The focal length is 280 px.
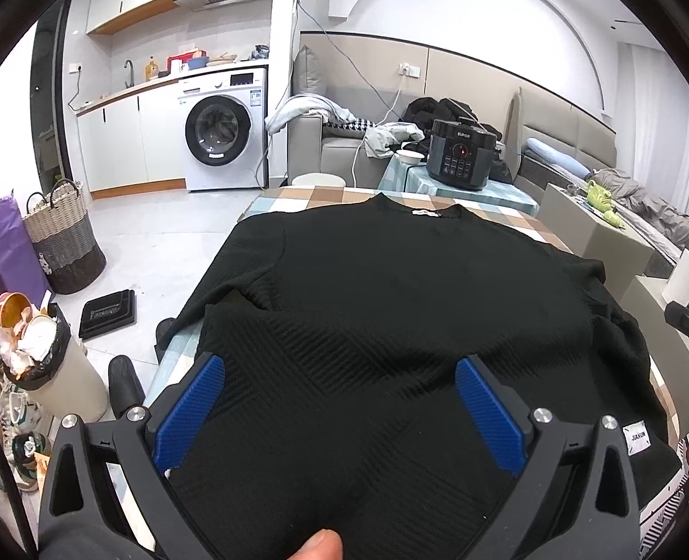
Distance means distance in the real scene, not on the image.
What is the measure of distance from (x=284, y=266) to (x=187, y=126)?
201.2 cm

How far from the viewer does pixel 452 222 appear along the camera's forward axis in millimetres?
571

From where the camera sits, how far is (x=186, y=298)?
1171 mm

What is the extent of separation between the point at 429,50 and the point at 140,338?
3196mm

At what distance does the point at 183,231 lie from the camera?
1.668 metres

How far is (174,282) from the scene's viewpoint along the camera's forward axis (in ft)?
4.110

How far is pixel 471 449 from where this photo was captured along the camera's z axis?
0.690 ft

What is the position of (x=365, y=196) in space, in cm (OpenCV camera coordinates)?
(5.5, -21.6, 70.7)

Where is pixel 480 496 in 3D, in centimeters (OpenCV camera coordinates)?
(12.0, 19.1, 16.9)

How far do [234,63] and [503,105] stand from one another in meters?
2.748

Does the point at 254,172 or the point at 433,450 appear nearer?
the point at 433,450

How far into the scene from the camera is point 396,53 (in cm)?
198.5

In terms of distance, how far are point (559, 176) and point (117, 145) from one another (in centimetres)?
409.8

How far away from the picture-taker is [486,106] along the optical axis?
232.3cm

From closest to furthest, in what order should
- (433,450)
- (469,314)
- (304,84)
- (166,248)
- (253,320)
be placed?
(433,450) → (253,320) → (469,314) → (166,248) → (304,84)

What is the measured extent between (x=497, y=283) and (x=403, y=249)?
0.546ft

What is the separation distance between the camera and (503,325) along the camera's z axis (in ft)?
1.064

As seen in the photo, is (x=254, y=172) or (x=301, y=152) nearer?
(x=301, y=152)

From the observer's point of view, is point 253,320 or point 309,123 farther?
point 309,123

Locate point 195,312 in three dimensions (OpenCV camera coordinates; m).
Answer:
(-0.197, 0.044, 0.332)

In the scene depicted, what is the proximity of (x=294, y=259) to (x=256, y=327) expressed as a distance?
16.4 centimetres

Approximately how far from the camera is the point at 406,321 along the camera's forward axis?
0.326m

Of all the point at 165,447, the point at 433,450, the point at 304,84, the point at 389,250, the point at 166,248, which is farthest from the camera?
the point at 304,84
